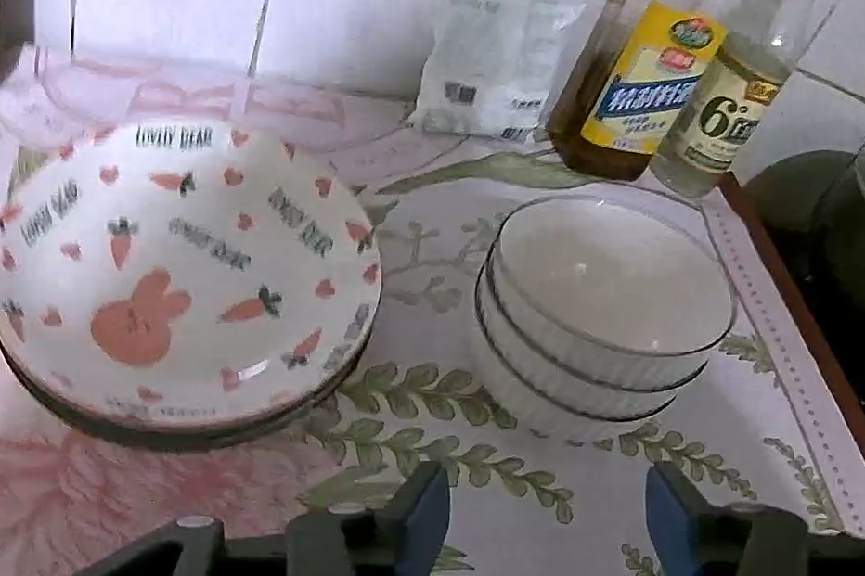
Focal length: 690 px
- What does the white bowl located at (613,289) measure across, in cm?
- I'd estimate 11 centimetres.
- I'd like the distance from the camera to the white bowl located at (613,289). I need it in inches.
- Close to 12 inches.
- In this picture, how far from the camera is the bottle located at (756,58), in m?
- Close to 0.50 metres.
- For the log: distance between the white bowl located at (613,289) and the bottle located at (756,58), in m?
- Looks like 0.31 metres.
